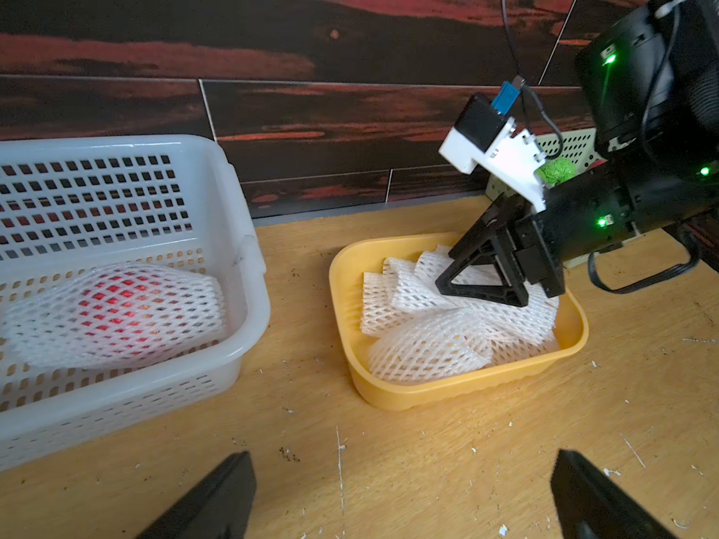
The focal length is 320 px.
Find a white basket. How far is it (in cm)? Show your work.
Position in the image: (236, 196)
Edge pixels: (90, 138), (101, 435)
Apparent size = sqrt((101 - 90)^2 + (435 - 138)^2) = 297 px
Real size ≈ 24.0 cm
Depth = focal length * real size / apparent size = 320 * 24.0 / 297 = 25.9 cm
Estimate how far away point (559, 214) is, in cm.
22.9
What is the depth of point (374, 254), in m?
0.337
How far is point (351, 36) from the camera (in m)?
0.325
